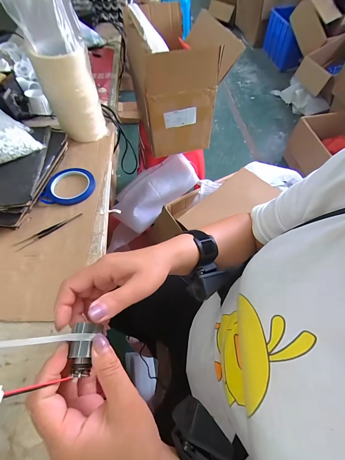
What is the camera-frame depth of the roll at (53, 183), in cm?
48.4
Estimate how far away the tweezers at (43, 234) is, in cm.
42.8
